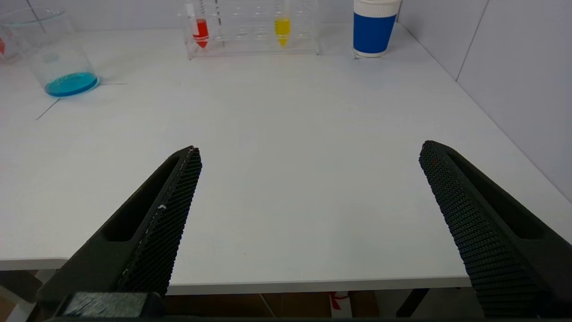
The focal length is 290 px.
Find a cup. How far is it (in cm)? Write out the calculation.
Pixel: (38, 29)
Edge pixels: (27, 62), (75, 37)
Span in pixels = √((75 − 27)² + (62 − 37)²) = 54 px
Physical span ≈ 7.0 cm
Distance from the camera = focal length × physical span / span in pixels = 290 × 7.0 / 54 = 37.6 cm
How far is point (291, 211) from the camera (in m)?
0.262
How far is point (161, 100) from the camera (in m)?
0.409
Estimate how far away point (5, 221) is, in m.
0.261
